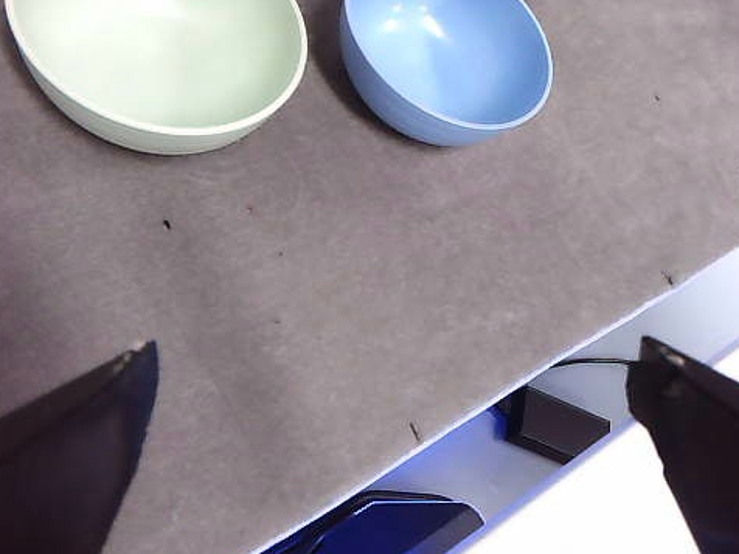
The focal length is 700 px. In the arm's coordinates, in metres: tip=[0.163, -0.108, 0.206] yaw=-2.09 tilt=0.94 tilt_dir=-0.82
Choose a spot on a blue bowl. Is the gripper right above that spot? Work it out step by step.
Blue bowl: pixel (446, 56)
Where the gripper would land: (215, 516)
Gap right in the image ≈ 0.115 m
Gap up in the image ≈ 0.293 m
Image right, in the arm's axes = (cos(yaw), sin(yaw)) = (cos(-2.09), sin(-2.09)) = (-0.496, -0.868)
Image up, in the arm's axes = (-sin(yaw), cos(yaw)) = (0.868, -0.496)
Move = gap right * image right + gap up * image up = 0.115 * (-0.496, -0.868) + 0.293 * (0.868, -0.496) = (0.197, -0.245) m
Goal = tip + move = (0.163, -0.108) + (0.197, -0.245) = (0.360, -0.353) m
Distance to move = sqrt(0.197^2 + (-0.245)^2) = 0.314 m
Lined up (within 0.02 m)? 0.314 >= 0.02, so no
